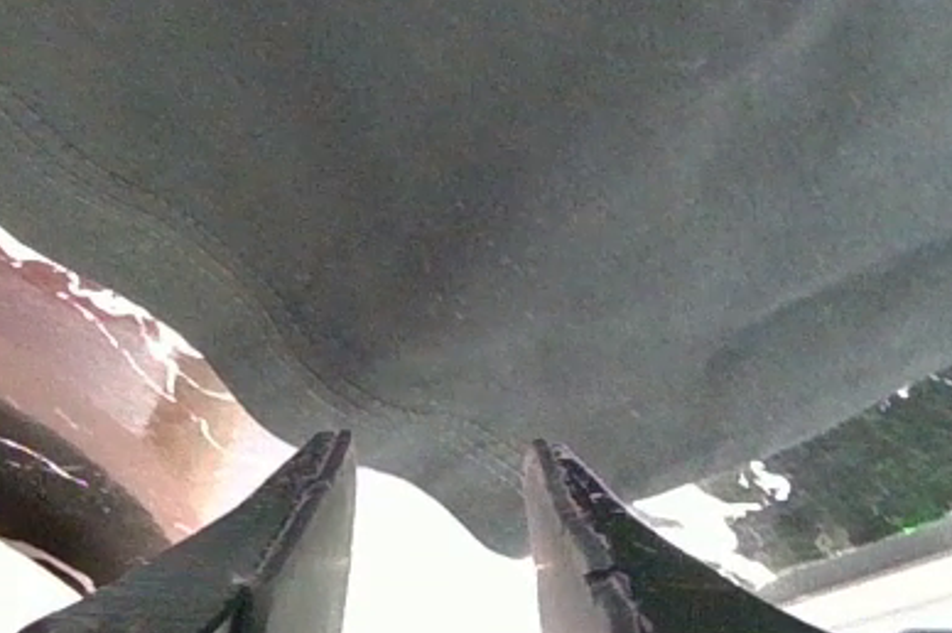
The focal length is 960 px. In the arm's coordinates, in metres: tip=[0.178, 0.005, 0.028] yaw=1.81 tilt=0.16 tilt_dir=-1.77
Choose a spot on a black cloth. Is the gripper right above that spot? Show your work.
Black cloth: at (626, 99)
Going straight down, the gripper lands at: (459, 356)
Offset right in the image ≈ 0.021 m
Offset up in the image ≈ 0.053 m
Image right, in the arm's axes = (cos(yaw), sin(yaw)) = (cos(1.81), sin(1.81)) = (-0.237, 0.972)
Image up, in the arm's axes = (-sin(yaw), cos(yaw)) = (-0.972, -0.237)
Move = offset right × image right + offset up × image up = 0.021 × (-0.237, 0.972) + 0.053 × (-0.972, -0.237) = (-0.056, 0.008) m
Target = tip + move = (0.178, 0.005) + (-0.056, 0.008) = (0.122, 0.013) m
Length of the move = √((-0.056)² + 0.008²) = 0.057 m
Lined up (within 0.02 m)? 0.057 ≥ 0.02, so no
